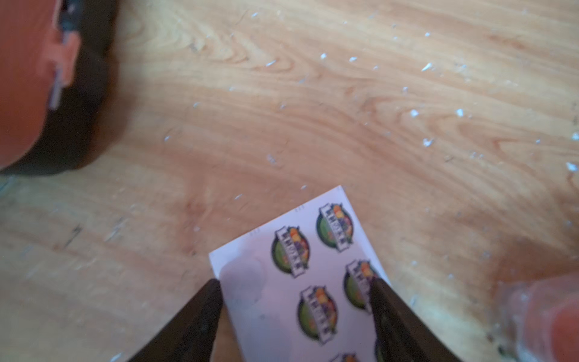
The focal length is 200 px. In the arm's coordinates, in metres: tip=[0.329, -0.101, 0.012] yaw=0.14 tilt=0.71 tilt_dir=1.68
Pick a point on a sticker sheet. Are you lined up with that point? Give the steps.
Sticker sheet: at (296, 272)
Spot straight below the gripper: (293, 288)
Gap right in the picture ≈ 0.002 m
Gap up in the picture ≈ 0.007 m
Picture right, in the arm's axes = (cos(yaw), sin(yaw)) = (cos(0.14), sin(0.14)) = (0.990, 0.140)
Picture up, in the arm's axes = (-sin(yaw), cos(yaw)) = (-0.140, 0.990)
Move = gap right × picture right + gap up × picture up = 0.002 × (0.990, 0.140) + 0.007 × (-0.140, 0.990) = (0.001, 0.007) m
Goal = tip + move = (0.329, -0.101) + (0.001, 0.007) = (0.330, -0.094) m
Distance to move = √(0.001² + 0.007²) = 0.007 m
Lined up (within 0.02 m)? 0.007 < 0.02, so yes
